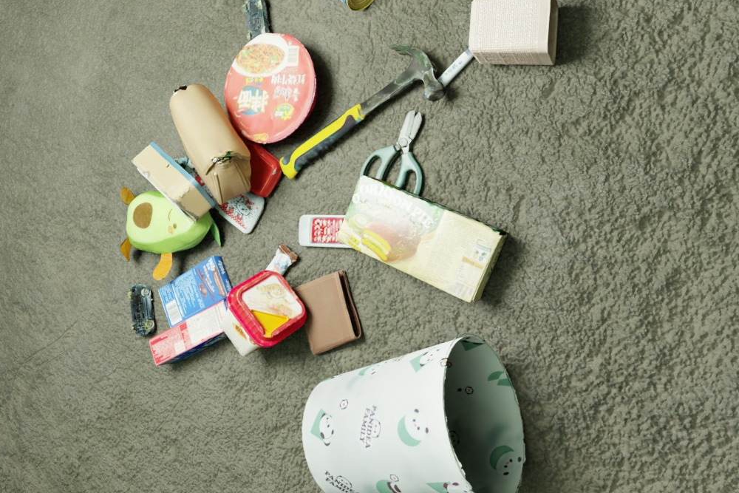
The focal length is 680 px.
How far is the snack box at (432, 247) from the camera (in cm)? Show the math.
Edges: (347, 209), (492, 269)
True size ≈ 24.1 cm
Size in the image = √((492 - 347)² + (269 - 209)²) = 157 px
Distance from the camera = focal length × true size / size in the image = 680 × 24.1 / 157 = 104.4 cm
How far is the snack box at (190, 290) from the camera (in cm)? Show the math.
Edges: (163, 305), (226, 272)
True size ≈ 13.8 cm
Size in the image = √((226 - 163)² + (305 - 272)²) = 71 px
Distance from the camera = focal length × true size / size in the image = 680 × 13.8 / 71 = 132.2 cm
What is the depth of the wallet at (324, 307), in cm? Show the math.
Edges: (318, 278), (338, 347)
True size ≈ 12.2 cm
Size in the image = √((338 - 318)² + (347 - 278)²) = 72 px
Distance from the camera = focal length × true size / size in the image = 680 × 12.2 / 72 = 115.2 cm
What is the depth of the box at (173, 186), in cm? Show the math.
Edges: (140, 151), (206, 212)
True size ≈ 16.2 cm
Size in the image = √((206 - 140)² + (212 - 151)²) = 90 px
Distance from the camera = focal length × true size / size in the image = 680 × 16.2 / 90 = 122.4 cm
